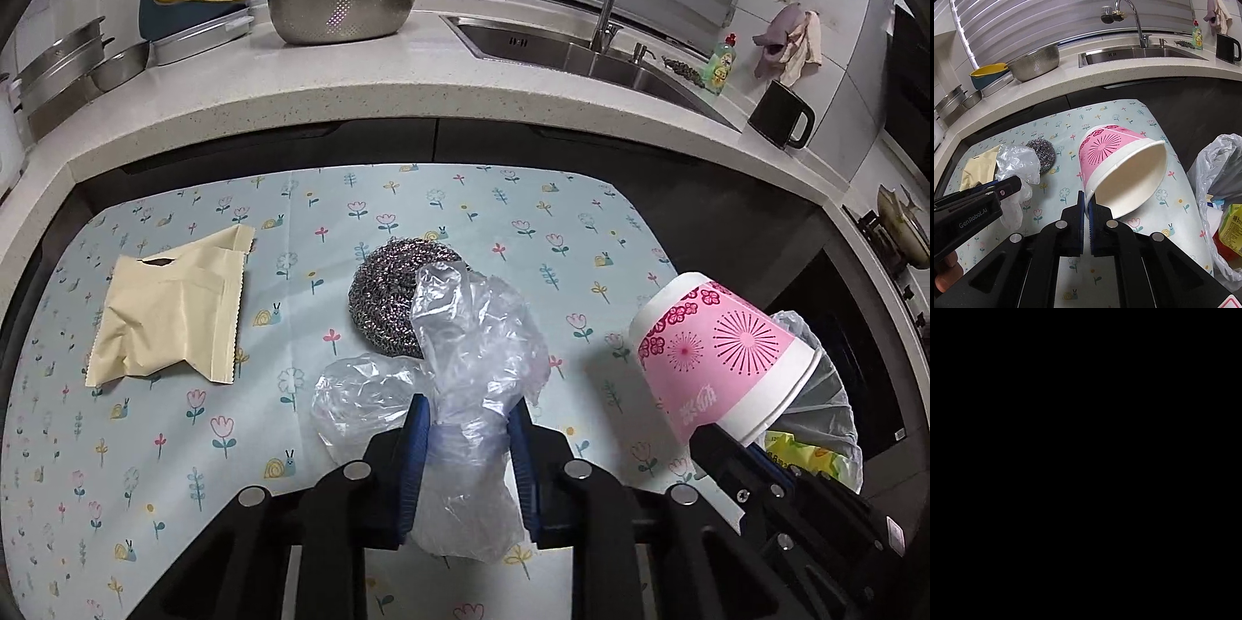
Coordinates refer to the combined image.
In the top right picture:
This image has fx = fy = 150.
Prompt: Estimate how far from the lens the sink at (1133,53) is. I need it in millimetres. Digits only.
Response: 693

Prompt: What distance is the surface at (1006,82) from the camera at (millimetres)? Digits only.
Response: 693

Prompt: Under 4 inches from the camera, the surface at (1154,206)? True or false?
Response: false

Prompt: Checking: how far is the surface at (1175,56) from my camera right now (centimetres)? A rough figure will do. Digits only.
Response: 57

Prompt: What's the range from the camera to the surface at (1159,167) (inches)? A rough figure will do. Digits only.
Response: 5

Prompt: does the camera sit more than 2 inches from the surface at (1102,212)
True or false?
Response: true

